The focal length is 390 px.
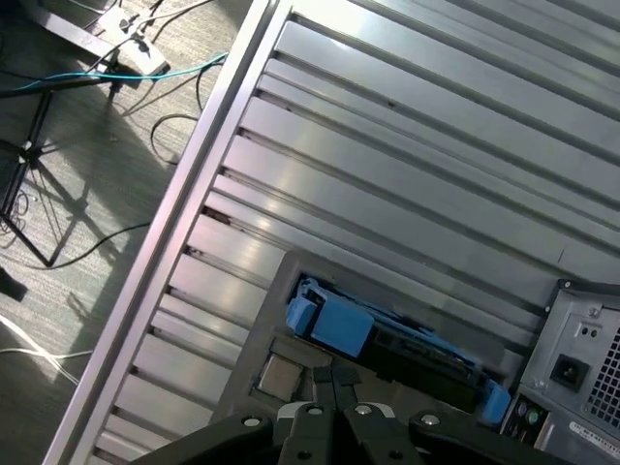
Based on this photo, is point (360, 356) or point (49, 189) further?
point (49, 189)

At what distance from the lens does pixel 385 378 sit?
19.6 cm

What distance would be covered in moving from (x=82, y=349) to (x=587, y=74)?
1355 millimetres

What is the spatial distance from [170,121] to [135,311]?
3.245 feet

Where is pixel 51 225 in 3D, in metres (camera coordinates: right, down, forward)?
(-0.796, -0.036, 1.184)

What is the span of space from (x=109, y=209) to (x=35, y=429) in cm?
71.3

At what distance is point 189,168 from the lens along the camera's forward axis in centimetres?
35.5

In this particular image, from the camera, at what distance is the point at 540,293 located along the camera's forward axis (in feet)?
1.161

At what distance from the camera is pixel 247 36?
360 mm

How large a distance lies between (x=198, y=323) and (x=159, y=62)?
1114 millimetres

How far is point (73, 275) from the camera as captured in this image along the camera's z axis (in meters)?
1.181

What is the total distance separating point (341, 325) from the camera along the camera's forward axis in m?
0.193

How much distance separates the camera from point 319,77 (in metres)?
0.362

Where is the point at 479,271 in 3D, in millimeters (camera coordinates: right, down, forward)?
(159, 32, 354)

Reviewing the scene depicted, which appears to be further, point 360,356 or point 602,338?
point 602,338

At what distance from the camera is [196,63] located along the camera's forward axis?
121.4 centimetres

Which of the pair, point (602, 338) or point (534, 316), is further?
point (534, 316)

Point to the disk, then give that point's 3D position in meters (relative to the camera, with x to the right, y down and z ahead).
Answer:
(392,341), at (0.044, 0.054, 0.197)
